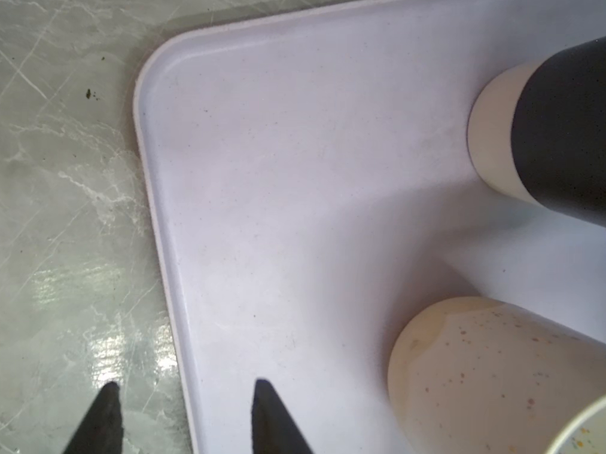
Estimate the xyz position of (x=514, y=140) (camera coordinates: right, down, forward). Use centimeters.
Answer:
(9.3, -4.0, 21.9)

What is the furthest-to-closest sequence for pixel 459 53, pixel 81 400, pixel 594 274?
pixel 594 274
pixel 459 53
pixel 81 400

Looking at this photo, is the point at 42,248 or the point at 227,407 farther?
the point at 227,407

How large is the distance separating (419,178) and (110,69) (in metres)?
0.174

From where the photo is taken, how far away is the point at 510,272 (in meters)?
0.275

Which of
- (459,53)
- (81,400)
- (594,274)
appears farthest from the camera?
(594,274)

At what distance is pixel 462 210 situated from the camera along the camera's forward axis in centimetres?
25.8

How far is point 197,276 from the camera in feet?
0.691

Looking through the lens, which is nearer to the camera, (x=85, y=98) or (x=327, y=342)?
(x=85, y=98)

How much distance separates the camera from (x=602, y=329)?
0.303m

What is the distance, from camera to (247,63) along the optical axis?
0.200 meters

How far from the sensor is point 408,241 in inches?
9.84

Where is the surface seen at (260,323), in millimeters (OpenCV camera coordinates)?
(-25, 48, 228)

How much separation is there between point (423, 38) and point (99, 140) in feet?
0.584

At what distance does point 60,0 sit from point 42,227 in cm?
10.8

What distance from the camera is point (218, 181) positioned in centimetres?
20.5

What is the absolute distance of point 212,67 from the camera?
193 millimetres

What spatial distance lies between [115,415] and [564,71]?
209mm

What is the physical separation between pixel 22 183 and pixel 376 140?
187 millimetres

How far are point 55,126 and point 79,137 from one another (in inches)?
0.51

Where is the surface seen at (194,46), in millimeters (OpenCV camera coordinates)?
(-52, -83, 185)

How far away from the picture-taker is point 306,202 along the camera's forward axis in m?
0.225

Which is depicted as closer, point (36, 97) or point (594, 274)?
point (36, 97)
